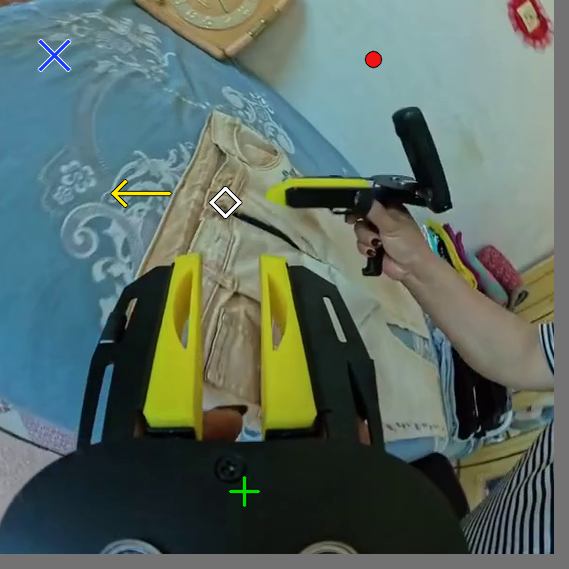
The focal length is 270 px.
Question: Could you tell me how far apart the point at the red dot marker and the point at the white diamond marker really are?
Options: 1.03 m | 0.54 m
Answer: 1.03 m

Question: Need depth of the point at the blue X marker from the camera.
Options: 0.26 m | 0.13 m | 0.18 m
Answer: 0.26 m

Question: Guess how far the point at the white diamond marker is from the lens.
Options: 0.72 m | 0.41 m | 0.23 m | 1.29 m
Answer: 0.41 m

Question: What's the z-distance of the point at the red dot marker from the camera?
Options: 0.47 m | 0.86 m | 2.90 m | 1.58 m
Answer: 0.86 m

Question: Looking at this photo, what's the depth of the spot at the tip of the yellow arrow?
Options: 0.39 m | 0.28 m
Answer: 0.28 m

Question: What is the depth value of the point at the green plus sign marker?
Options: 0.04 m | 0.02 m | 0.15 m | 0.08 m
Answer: 0.04 m

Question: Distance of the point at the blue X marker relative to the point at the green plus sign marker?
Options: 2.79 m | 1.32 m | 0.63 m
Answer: 0.63 m

